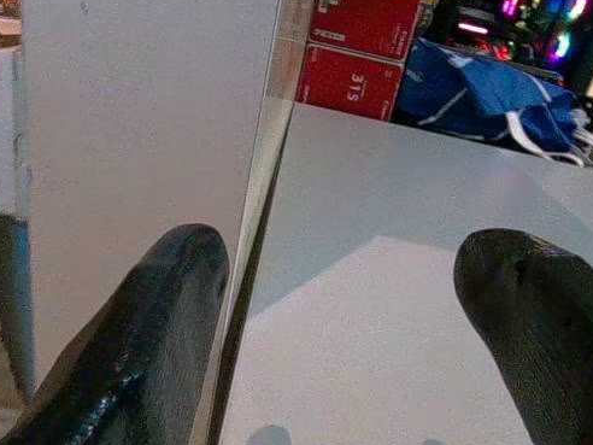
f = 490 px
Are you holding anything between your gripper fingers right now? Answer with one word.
No

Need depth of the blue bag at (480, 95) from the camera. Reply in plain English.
The distance between the lens and the blue bag at (480, 95) is 834 mm.

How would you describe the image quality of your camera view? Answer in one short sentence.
The picture is grainy and a little soft, with visible noise.

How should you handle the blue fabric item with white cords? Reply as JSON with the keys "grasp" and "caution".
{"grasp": "pinch a fold of the fabric between the fingers", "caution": "keep the loose white cords from snagging"}

